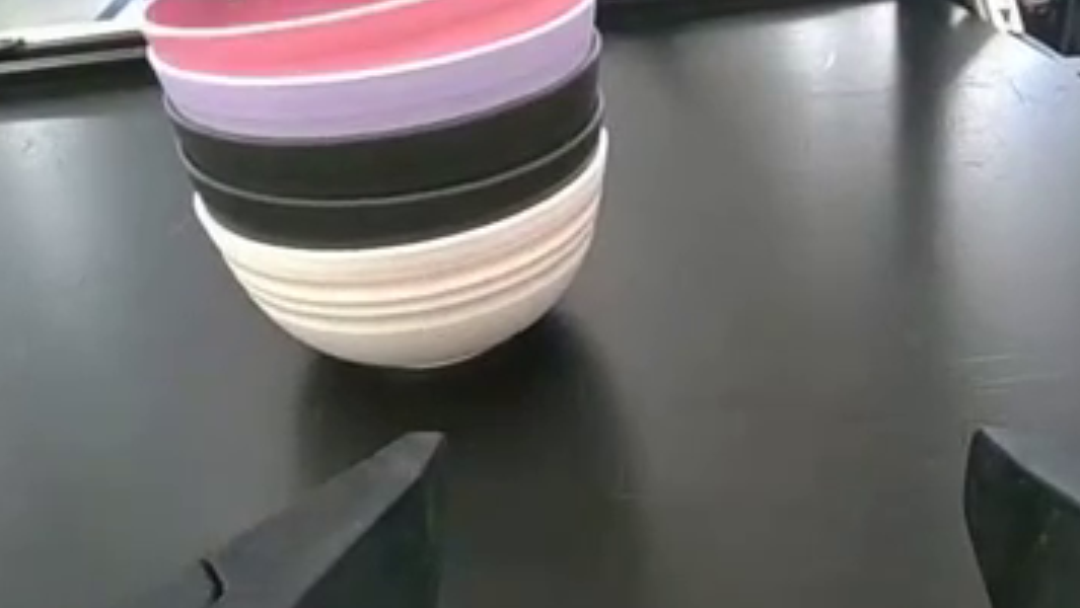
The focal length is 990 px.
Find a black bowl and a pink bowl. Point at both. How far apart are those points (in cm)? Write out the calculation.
Black bowl: pixel (445, 153), depth: about 28.6 cm
Pink bowl: pixel (412, 1), depth: about 26.4 cm
Difference across the image: about 3.8 cm
Depth difference = 28.6 - 26.4 = 2.2 cm
Straight-line distance = sqrt(difference across the image^2 + depth difference^2) = sqrt(3.8^2 + 2.2^2) = 4.4 cm
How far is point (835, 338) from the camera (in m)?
0.370
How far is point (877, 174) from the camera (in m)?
0.485
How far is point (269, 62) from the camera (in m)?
0.267
